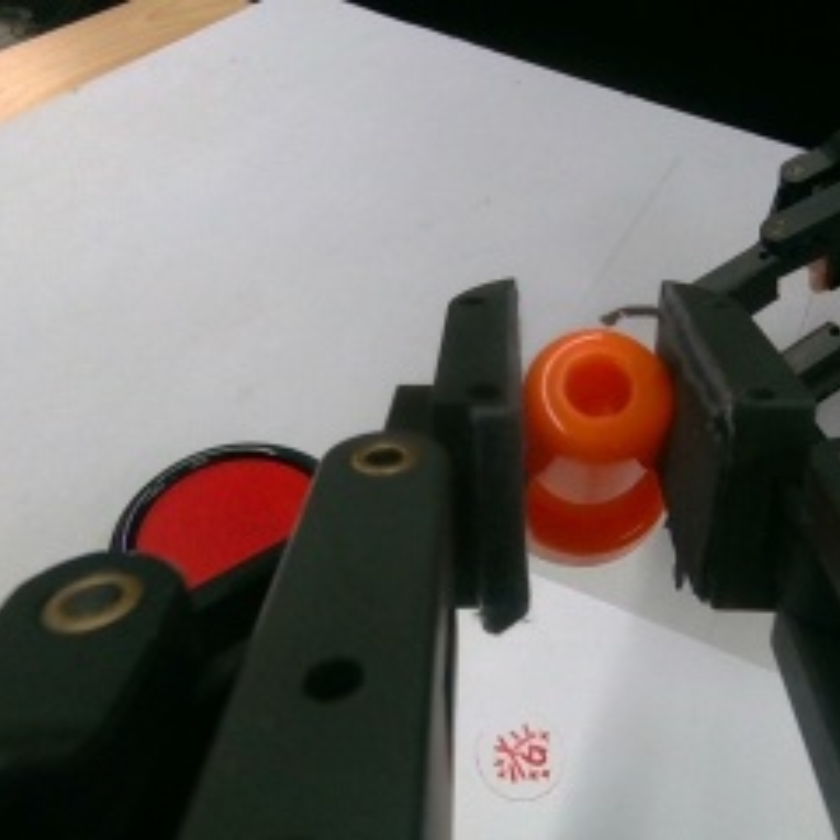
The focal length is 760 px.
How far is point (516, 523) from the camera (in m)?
0.080
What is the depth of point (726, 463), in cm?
7.9
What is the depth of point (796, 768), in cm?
21.0
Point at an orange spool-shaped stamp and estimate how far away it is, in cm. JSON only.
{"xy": [600, 393], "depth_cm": 10.0}
